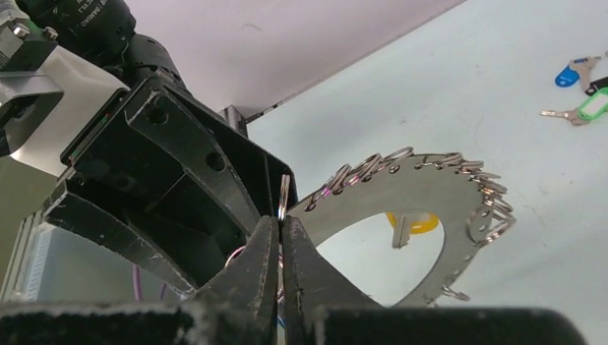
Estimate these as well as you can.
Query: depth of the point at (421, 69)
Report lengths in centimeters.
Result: 66.4
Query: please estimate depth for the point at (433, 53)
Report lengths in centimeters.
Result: 67.2
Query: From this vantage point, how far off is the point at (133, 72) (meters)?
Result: 0.252
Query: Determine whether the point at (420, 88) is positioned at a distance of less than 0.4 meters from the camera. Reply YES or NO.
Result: NO
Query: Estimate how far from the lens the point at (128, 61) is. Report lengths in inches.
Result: 10.0
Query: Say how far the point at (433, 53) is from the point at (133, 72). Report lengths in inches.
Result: 20.8
